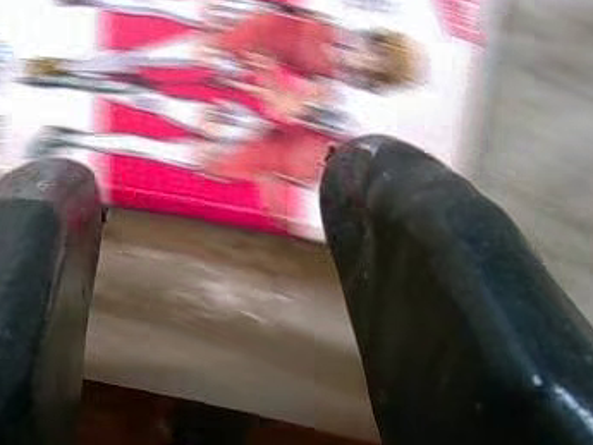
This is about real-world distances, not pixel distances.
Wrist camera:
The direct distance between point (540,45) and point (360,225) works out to eighteen centimetres.
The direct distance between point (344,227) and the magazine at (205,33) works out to sixteen centimetres.
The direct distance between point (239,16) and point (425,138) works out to seven centimetres.
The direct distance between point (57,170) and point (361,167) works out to four centimetres.
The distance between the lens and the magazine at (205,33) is twenty-three centimetres.
